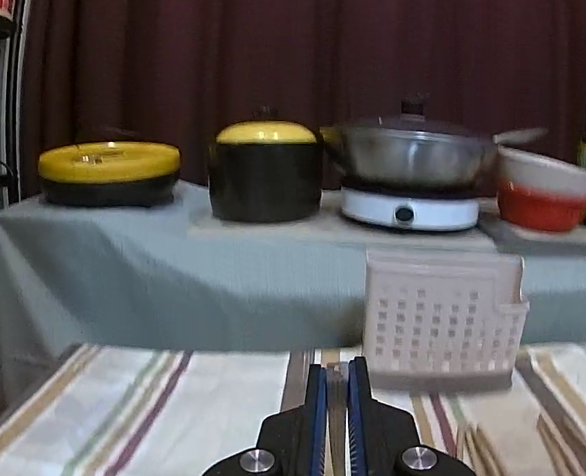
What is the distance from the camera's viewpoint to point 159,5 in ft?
3.284

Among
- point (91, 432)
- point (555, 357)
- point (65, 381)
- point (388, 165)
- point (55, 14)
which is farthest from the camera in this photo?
point (55, 14)

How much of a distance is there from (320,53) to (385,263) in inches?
32.23

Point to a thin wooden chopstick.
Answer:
(339, 456)

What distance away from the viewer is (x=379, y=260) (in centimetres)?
43.4

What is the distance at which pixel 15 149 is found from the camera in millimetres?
928

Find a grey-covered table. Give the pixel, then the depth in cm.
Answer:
(191, 268), 62.4 cm

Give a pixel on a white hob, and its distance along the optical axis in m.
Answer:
[407,212], 0.637 m

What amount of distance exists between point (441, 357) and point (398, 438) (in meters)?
0.381

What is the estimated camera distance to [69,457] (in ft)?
1.042

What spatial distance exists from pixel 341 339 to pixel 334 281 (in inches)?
3.33

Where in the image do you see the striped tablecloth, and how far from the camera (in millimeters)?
(87, 428), 363 millimeters

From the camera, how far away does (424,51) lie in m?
0.981

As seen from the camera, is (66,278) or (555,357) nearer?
(555,357)

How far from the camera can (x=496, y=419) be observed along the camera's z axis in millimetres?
380

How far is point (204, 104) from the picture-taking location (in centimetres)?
110.6

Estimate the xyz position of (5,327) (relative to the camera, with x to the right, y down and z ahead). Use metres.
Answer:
(-0.533, 0.149, 0.640)

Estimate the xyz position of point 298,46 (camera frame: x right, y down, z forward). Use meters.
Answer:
(0.007, -0.505, 1.046)

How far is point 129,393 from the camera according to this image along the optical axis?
1.416ft

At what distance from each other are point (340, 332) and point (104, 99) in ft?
3.080

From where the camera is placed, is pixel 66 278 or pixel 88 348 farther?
pixel 66 278

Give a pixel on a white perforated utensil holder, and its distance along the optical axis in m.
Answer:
(442, 334), 0.425 m
